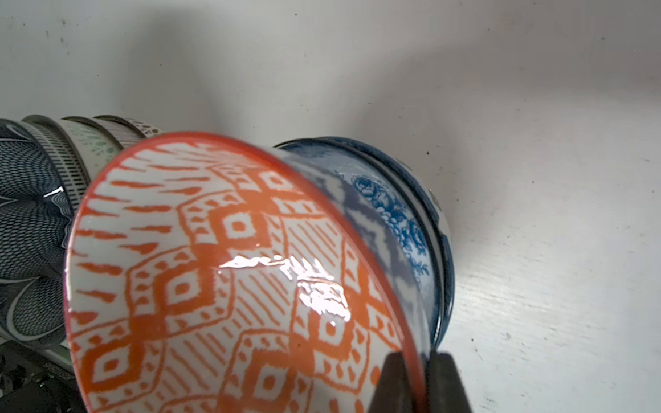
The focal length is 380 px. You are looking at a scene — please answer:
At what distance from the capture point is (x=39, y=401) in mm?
474

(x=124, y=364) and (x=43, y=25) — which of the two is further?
(x=43, y=25)

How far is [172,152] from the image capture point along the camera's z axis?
111 millimetres

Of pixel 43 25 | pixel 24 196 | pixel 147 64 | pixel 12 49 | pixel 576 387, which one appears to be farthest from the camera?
pixel 12 49

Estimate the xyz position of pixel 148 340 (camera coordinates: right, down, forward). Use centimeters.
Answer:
(-5.7, 4.0, 14.7)

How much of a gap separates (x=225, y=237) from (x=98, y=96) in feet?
0.946

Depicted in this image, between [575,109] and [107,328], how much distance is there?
0.203m

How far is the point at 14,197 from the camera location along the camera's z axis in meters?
0.277

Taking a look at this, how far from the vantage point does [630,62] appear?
0.148m

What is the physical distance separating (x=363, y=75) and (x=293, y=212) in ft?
0.398

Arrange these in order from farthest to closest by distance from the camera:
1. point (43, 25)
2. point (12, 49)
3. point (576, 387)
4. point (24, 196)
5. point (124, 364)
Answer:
1. point (12, 49)
2. point (43, 25)
3. point (24, 196)
4. point (576, 387)
5. point (124, 364)

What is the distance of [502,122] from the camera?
185mm

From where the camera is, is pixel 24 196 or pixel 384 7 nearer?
pixel 384 7

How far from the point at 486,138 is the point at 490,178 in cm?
2.1

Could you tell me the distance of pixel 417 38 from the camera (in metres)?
0.200

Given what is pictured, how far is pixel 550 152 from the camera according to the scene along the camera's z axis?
17.5cm

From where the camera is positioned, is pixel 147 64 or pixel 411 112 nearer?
pixel 411 112

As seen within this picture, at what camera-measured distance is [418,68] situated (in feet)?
0.668

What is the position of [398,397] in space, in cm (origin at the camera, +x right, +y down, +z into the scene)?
(1.4, 3.5, 8.0)

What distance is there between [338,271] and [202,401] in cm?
6.1

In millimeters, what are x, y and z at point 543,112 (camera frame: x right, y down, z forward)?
(107, -44, 173)

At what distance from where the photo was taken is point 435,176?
0.212 meters

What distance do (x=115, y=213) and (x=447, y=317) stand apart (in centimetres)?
12.9
